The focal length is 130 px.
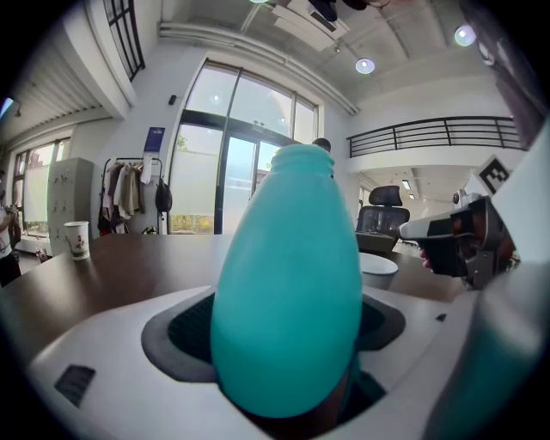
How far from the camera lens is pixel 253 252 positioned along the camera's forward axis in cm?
6.7

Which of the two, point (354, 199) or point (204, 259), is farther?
point (354, 199)

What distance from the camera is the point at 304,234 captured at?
6.6cm

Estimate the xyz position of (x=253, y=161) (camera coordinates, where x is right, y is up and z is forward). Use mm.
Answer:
(-495, 1281, 2614)

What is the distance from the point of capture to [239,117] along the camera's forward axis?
2.280m

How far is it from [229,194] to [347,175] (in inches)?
142.12

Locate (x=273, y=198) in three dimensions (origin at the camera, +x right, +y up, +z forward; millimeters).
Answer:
(-2, 12, 73)

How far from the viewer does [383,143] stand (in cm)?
275.7

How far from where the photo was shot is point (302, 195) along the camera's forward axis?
70mm

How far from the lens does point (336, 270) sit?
0.064m

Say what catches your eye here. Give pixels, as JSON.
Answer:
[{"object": "close cup", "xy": [378, 272]}]

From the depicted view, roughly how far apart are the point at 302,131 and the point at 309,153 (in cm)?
396.5

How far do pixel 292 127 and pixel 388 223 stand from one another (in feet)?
10.447

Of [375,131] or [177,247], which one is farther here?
[375,131]

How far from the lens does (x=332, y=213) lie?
0.070 m

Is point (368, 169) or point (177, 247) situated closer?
point (177, 247)

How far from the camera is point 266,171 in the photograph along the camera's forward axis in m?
2.923

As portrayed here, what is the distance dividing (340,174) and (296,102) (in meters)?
2.470
